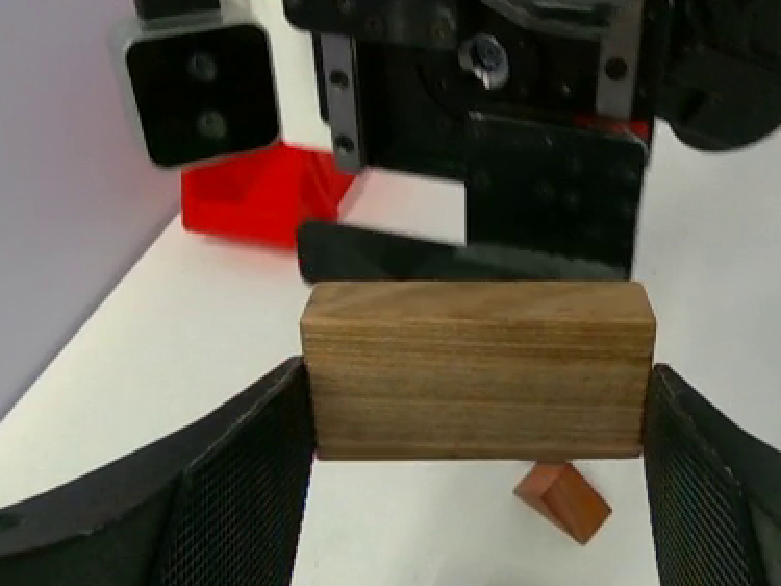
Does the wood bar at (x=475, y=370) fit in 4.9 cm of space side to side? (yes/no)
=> Yes
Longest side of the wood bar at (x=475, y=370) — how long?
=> Around 5.8 cm
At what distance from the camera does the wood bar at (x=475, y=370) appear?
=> Around 13.9 cm
